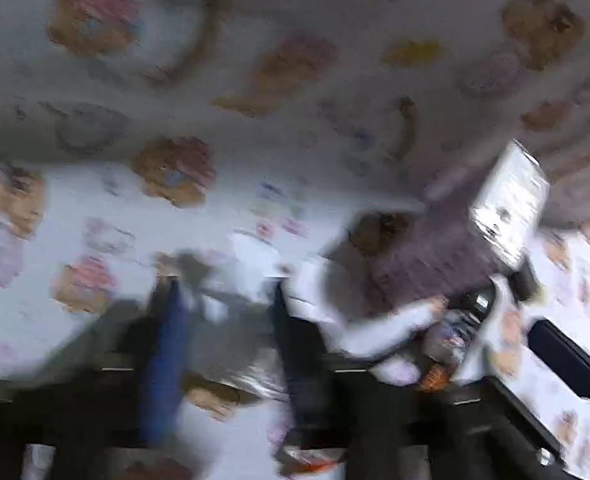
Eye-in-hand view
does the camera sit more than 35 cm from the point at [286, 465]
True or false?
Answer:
false
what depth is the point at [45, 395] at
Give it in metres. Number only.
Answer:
0.065
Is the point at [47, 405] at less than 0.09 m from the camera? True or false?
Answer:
true
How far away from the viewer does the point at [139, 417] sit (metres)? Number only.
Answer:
0.066
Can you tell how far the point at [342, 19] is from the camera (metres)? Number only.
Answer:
0.089
